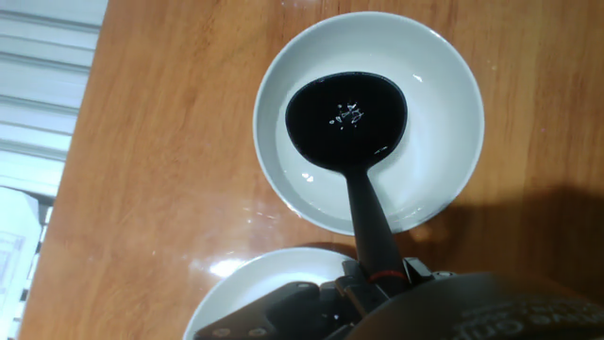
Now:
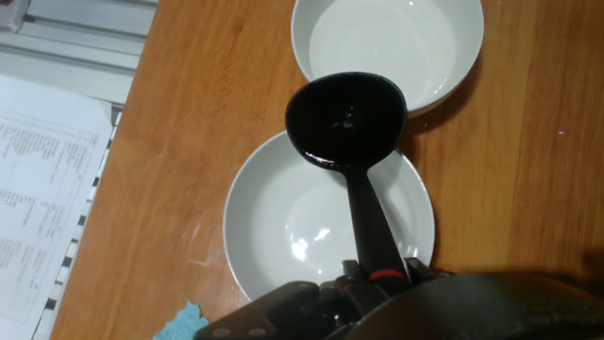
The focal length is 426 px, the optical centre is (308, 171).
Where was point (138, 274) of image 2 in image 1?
out of view
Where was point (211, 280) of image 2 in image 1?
out of view
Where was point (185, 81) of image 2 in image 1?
[128, 167]
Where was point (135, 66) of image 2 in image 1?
[66, 149]
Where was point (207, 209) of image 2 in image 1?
[160, 327]
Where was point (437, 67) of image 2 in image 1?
[425, 152]
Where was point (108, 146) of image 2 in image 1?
[37, 251]
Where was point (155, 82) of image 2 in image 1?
[91, 169]
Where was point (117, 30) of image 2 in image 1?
[42, 103]
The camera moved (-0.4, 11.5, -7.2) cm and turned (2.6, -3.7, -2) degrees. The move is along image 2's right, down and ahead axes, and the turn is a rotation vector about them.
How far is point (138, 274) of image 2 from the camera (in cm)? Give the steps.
Match in image 1: out of view, so can't triangulate
Depth ≈ 45.4 cm
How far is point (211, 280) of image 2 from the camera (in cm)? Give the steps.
Match in image 1: out of view, so can't triangulate
Depth ≈ 44.5 cm
